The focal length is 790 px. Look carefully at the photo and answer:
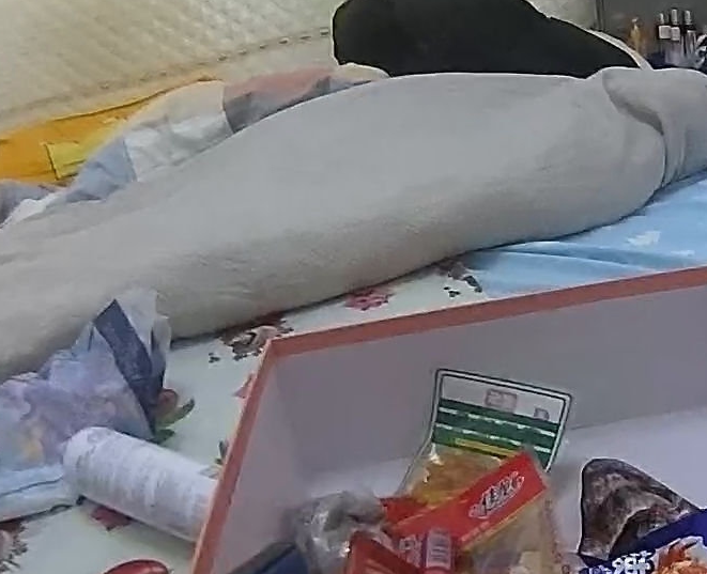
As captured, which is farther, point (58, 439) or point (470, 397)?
point (58, 439)

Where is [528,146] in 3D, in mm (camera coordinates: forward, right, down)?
(925, 205, -170)

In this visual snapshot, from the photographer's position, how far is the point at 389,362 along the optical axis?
1.825 feet

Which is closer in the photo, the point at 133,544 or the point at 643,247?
the point at 133,544

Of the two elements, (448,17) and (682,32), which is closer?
(448,17)

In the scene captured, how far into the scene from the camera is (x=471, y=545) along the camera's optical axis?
0.449 m

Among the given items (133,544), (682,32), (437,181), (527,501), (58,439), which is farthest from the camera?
(682,32)

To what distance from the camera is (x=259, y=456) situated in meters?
0.479

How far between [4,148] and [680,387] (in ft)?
6.173

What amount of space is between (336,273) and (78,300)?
0.938ft

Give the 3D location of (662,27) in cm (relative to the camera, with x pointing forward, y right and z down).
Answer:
(209.7, 86.1, -77.6)

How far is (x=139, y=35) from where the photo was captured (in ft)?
6.687

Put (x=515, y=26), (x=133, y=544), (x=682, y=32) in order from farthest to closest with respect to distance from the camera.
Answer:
(x=682, y=32) → (x=515, y=26) → (x=133, y=544)

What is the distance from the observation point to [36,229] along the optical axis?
42.56 inches

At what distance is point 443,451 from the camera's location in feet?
1.778

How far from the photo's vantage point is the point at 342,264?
0.854m

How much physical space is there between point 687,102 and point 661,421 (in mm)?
585

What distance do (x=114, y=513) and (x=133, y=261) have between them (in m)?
0.346

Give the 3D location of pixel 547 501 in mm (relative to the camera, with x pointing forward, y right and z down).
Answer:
(435, 109, 124)

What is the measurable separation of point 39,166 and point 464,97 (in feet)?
3.838

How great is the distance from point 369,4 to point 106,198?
62.9 centimetres

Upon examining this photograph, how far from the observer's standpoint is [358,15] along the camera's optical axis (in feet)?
4.796

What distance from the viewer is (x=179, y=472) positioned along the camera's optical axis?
1.749ft
